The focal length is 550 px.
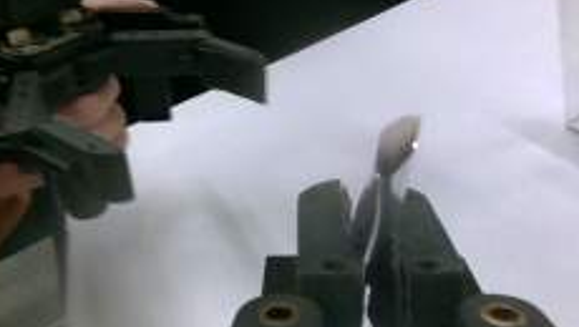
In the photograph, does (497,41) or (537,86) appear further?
(497,41)

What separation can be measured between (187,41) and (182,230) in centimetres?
14.3

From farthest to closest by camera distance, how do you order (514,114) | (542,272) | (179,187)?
1. (179,187)
2. (514,114)
3. (542,272)

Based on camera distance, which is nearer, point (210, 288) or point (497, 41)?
point (210, 288)

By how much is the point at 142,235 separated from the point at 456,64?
270 mm

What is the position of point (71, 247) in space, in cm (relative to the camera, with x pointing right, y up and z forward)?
(-15.7, -6.1, 39.8)

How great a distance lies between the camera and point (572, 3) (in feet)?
0.89

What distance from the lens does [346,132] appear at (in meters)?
0.40

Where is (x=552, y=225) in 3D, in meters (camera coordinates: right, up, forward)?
(0.130, -0.031, 0.264)

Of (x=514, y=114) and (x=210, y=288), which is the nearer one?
(x=210, y=288)

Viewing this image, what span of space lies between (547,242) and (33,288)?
1.54 metres

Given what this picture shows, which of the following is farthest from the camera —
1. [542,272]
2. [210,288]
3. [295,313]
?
[210,288]

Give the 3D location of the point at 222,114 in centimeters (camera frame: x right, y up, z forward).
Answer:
(-5.9, 4.3, 49.3)

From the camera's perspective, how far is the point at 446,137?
353 mm

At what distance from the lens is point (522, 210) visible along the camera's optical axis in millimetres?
279

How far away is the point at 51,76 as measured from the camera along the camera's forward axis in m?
0.25

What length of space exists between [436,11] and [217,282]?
34.9 cm

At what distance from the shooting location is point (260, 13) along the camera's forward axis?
0.83m

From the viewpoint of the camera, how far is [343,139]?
1.287 ft

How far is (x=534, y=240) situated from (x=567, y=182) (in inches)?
1.84

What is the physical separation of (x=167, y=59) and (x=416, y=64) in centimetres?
24.3

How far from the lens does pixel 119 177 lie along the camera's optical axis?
195mm

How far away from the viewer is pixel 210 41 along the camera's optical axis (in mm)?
274
